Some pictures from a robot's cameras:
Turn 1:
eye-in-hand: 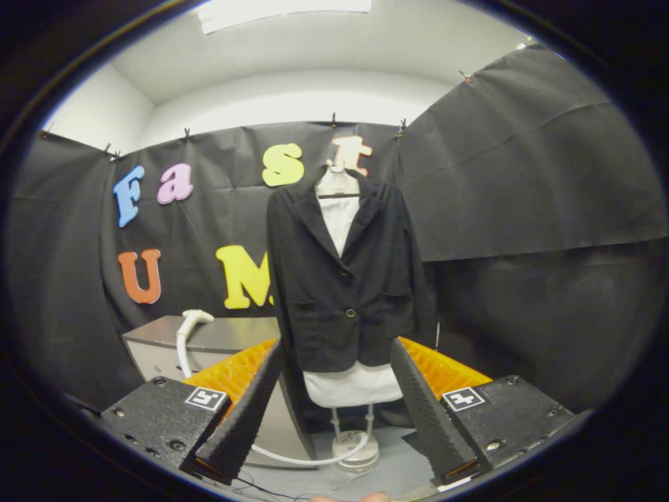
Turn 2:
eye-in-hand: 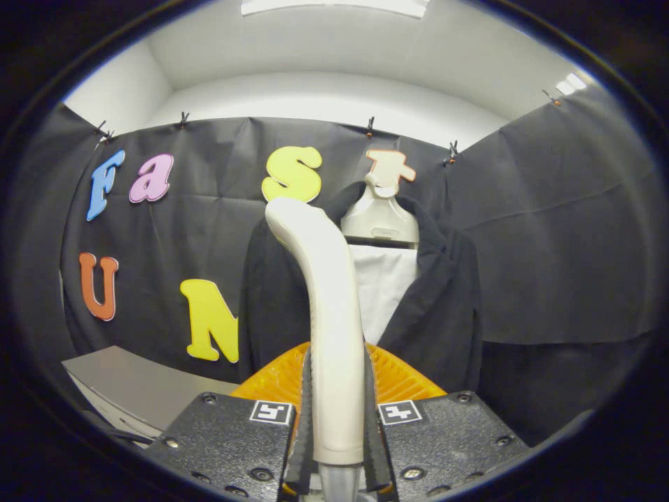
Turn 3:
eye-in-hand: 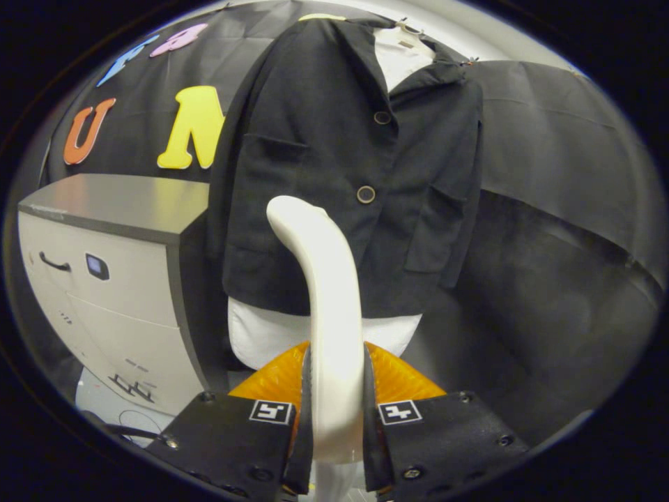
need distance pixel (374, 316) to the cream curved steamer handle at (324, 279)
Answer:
235 mm
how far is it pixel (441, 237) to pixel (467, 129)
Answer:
227 mm
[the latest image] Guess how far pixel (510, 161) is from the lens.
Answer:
387 mm
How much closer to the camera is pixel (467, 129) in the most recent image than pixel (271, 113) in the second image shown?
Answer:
409 mm
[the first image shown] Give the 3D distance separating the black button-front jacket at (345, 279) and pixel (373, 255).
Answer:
104 mm
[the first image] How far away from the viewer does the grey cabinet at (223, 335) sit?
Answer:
557 mm
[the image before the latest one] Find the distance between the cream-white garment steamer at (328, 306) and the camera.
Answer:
116 mm
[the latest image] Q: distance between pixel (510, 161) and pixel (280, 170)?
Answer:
550 mm
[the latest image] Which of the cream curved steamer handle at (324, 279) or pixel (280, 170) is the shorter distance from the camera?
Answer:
the cream curved steamer handle at (324, 279)
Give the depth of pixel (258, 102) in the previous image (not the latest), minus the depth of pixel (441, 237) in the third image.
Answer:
366 mm
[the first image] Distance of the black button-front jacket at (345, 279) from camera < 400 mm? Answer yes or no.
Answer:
no
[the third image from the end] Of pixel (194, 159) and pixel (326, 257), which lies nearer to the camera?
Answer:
pixel (326, 257)
